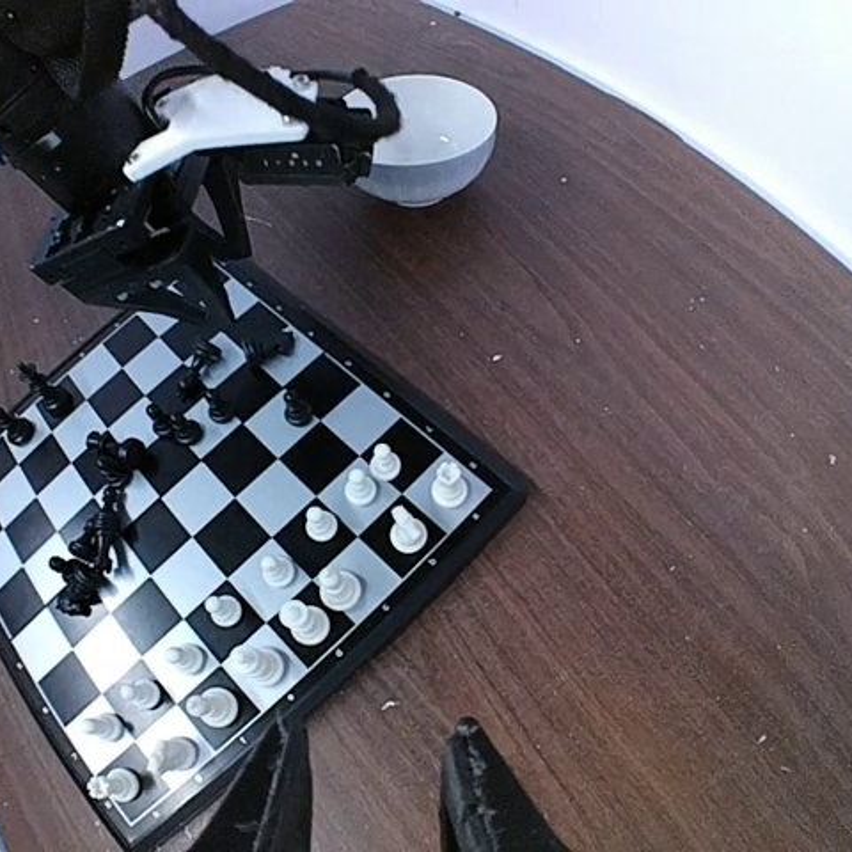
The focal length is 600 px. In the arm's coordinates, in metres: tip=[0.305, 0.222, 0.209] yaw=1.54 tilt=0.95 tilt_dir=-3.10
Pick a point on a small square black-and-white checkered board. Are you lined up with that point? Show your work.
Small square black-and-white checkered board: pixel (219, 504)
Where the gripper would land if lowered straight down: (416, 742)
Gap right in the picture: about -0.100 m
Gap up in the picture: about 0.123 m
Picture right, in the arm's axes = (cos(yaw), sin(yaw)) = (cos(1.54), sin(1.54)) = (0.031, 1.000)
Picture up, in the arm's axes = (-sin(yaw), cos(yaw)) = (-1.000, 0.031)
Move = gap right * picture right + gap up * picture up = -0.100 * (0.031, 1.000) + 0.123 * (-1.000, 0.031) = (-0.126, -0.096) m
Target = tip + move = (0.305, 0.222) + (-0.126, -0.096) = (0.179, 0.126) m
Distance to move = sqrt((-0.126)^2 + (-0.096)^2) = 0.158 m
Lined up (within 0.02 m)? 0.158 >= 0.02, so no
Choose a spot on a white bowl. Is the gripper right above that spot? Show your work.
White bowl: pixel (403, 167)
Where the gripper would land if lowered straight down: (416, 742)
Gap right in the picture: about 0.013 m (measured parallel to the ground, though from here the point appears left of the landing spot)
Gap up in the picture: about 0.319 m
Picture right, in the arm's axes = (cos(yaw), sin(yaw)) = (cos(1.54), sin(1.54)) = (0.031, 1.000)
Picture up, in the arm's axes = (-sin(yaw), cos(yaw)) = (-1.000, 0.031)
Move = gap right * picture right + gap up * picture up = 0.013 * (0.031, 1.000) + 0.319 * (-1.000, 0.031) = (-0.319, 0.023) m
Target = tip + move = (0.305, 0.222) + (-0.319, 0.023) = (-0.014, 0.245) m
Distance to move = sqrt((-0.319)^2 + 0.023^2) = 0.320 m
Lined up (within 0.02 m)? 0.320 >= 0.02, so no
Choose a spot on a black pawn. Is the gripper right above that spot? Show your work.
Black pawn: pixel (18, 426)
Where the gripper would land if lowered straight down: (416, 742)
Gap right in the picture: about -0.247 m
Gap up in the picture: about 0.177 m
Picture right, in the arm's axes = (cos(yaw), sin(yaw)) = (cos(1.54), sin(1.54)) = (0.031, 1.000)
Picture up, in the arm's axes = (-sin(yaw), cos(yaw)) = (-1.000, 0.031)
Move = gap right * picture right + gap up * picture up = -0.247 * (0.031, 1.000) + 0.177 * (-1.000, 0.031) = (-0.185, -0.242) m
Target = tip + move = (0.305, 0.222) + (-0.185, -0.242) = (0.120, -0.020) m
Distance to move = sqrt((-0.185)^2 + (-0.242)^2) = 0.305 m
Lined up (within 0.02 m)? 0.305 >= 0.02, so no
